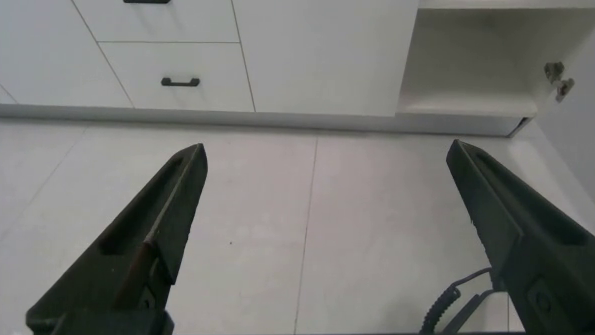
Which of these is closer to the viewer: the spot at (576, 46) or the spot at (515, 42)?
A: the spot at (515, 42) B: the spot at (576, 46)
B
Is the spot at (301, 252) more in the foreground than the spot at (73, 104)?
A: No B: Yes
B
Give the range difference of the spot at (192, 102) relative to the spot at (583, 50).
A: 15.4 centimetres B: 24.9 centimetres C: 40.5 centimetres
B
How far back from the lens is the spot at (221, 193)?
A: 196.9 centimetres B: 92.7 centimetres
B
